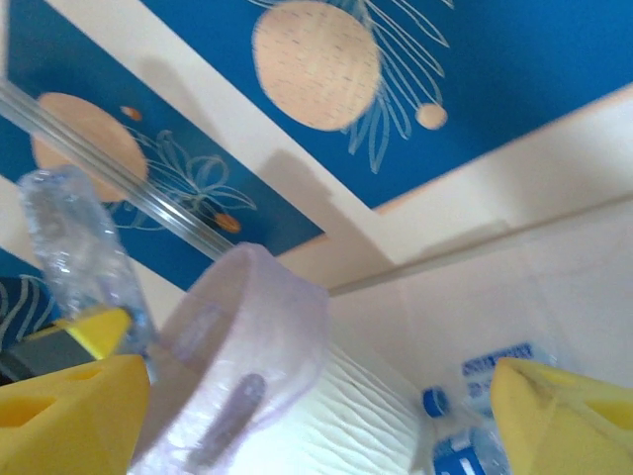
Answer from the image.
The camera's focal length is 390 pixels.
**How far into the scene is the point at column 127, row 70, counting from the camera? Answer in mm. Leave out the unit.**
603

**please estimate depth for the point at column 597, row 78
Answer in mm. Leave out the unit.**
390

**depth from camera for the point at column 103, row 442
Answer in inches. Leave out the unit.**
3.0

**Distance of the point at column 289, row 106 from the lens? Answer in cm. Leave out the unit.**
54.9

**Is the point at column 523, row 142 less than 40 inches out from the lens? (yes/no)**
yes

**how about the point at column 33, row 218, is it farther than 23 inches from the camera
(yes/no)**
no

